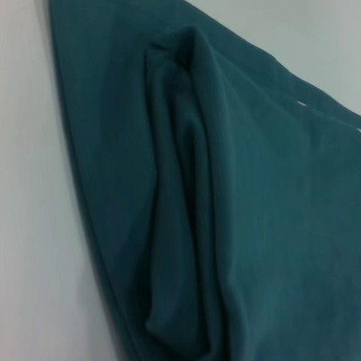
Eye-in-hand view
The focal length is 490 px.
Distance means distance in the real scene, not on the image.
Operator: So how far is pixel 252,97 from pixel 235,38? A rough figure will do.
Robot: 47 millimeters
Operator: Pixel 281,173 vs pixel 69,97: is the first one nearer the camera?
Robot: no
Operator: For this photo, is pixel 237,67 or pixel 165,249 closer to the camera?
Robot: pixel 165,249
Operator: What depth would a depth sensor at the camera report for pixel 35,173? A rough figure will do.
Robot: 200 millimeters
Operator: How far does pixel 252,97 lie from the point of view of this shot? A rough figure will do.
Robot: 325 millimeters
Operator: Pixel 235,38 is how far from the camera? A rough figure will do.
Robot: 340 millimeters
